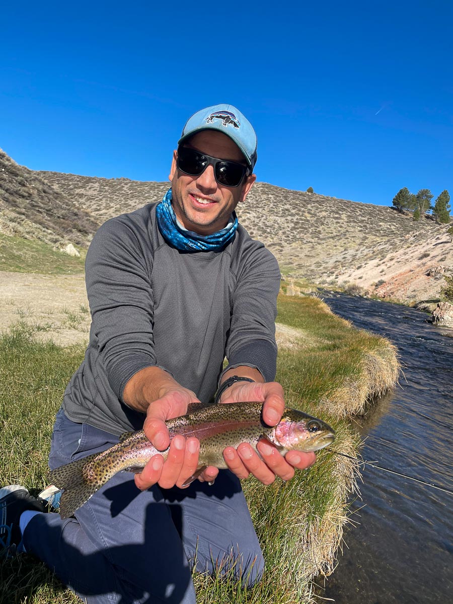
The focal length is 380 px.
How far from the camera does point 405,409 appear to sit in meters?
9.84

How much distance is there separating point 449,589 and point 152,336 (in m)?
4.60

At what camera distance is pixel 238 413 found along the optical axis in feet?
8.80

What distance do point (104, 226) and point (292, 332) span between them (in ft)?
43.3

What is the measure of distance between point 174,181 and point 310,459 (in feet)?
8.99

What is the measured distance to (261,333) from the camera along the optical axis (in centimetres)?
360

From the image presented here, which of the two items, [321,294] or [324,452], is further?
[321,294]

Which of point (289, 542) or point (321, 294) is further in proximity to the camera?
point (321, 294)

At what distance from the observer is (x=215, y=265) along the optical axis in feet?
12.1

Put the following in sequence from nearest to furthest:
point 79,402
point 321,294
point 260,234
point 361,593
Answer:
point 79,402
point 361,593
point 321,294
point 260,234

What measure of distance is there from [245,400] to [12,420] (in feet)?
10.1

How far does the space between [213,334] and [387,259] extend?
51.0 meters

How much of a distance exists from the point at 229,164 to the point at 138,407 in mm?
2256

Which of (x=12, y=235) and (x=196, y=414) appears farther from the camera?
(x=12, y=235)

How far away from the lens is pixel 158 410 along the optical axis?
8.05 feet

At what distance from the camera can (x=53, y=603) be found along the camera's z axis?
260 cm

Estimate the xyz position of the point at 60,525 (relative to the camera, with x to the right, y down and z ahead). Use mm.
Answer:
(-1293, 1740, 2971)

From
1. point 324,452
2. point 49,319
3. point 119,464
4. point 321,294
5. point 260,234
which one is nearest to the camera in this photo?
point 119,464

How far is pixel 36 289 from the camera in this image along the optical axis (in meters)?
14.3

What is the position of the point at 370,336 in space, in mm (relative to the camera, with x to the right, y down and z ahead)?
(5534, 1328, 14680)

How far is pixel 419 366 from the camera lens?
14.0 metres

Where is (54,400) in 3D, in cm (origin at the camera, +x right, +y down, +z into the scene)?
(-230, 132, 511)

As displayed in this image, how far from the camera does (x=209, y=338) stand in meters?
3.53
